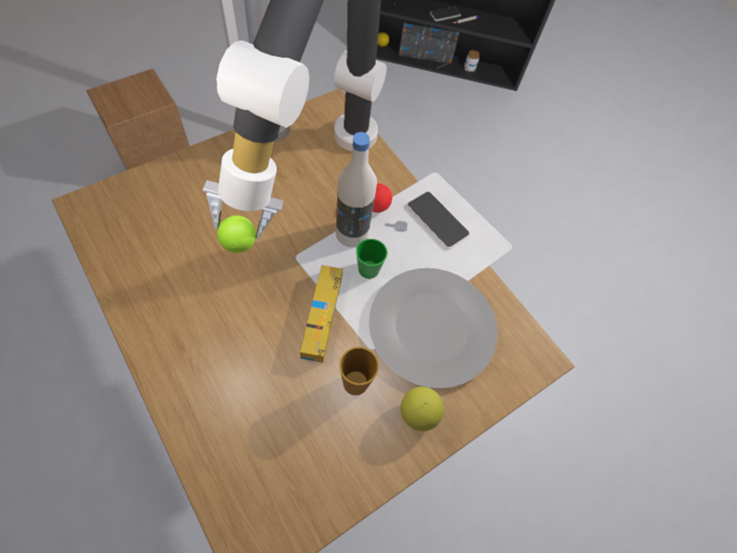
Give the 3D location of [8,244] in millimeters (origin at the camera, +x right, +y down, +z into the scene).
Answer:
(-1462, -129, 2066)

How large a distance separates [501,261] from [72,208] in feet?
5.434

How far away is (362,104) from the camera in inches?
45.89

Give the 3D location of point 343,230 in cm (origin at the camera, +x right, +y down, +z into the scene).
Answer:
(-5.4, -9.8, 109.0)

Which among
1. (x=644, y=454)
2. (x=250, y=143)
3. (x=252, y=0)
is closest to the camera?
(x=250, y=143)

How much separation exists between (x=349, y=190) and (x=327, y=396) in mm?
396

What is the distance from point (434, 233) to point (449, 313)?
0.199 metres

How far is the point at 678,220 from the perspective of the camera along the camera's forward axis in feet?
7.919

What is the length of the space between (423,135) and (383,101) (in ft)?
0.969

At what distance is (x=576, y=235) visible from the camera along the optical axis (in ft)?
7.621

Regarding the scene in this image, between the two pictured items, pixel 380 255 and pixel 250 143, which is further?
pixel 380 255

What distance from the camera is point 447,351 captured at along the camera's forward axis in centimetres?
103.2

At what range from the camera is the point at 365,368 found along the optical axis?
96.9 centimetres

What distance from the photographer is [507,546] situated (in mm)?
1688

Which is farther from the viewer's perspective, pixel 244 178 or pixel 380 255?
pixel 380 255

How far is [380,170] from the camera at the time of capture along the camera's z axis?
49.16 inches

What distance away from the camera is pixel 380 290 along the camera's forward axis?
1072 millimetres

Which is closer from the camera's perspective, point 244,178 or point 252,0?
point 244,178

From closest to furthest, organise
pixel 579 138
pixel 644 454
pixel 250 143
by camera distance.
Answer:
pixel 250 143 → pixel 644 454 → pixel 579 138

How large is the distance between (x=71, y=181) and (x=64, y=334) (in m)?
0.736

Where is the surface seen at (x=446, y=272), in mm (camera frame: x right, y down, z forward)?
(170, -9, 1107)

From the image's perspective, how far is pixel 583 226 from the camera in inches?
92.58

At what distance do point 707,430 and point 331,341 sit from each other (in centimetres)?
170.2
